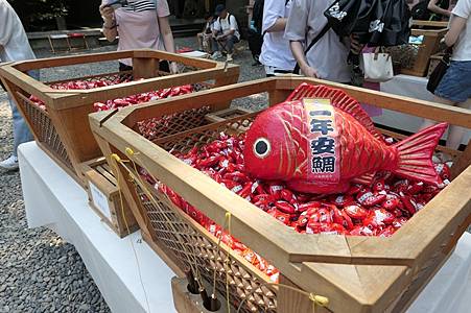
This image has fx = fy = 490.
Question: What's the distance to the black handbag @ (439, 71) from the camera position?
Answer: 2.42 meters from the camera.

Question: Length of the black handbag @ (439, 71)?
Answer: I'd guess 0.24 meters.

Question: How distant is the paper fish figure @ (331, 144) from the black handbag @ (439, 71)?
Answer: Close to 1.56 meters.

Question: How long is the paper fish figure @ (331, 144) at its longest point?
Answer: My estimate is 0.44 meters.

